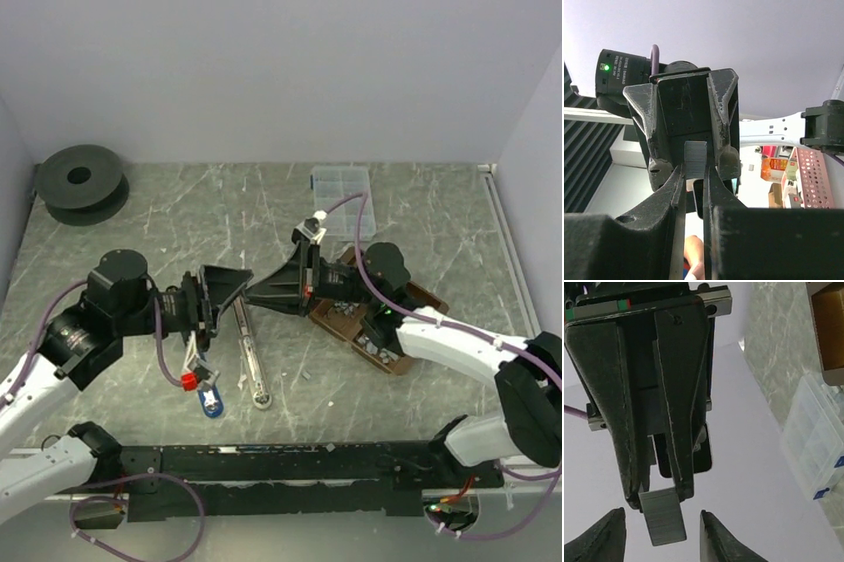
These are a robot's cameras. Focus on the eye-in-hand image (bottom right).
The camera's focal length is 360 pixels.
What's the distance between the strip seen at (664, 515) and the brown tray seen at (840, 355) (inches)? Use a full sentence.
A string stretched from the strip seen at (664, 515) to the brown tray seen at (840, 355) would measure 17.6 in.

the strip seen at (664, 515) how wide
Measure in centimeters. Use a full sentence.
The true width of the strip seen at (664, 515) is 1.2 cm.

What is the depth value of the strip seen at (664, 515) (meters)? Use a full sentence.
The z-distance from the camera to the strip seen at (664, 515) is 0.121 m.

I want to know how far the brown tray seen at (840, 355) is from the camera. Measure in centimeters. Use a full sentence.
The brown tray seen at (840, 355) appears at a camera distance of 47.0 cm.

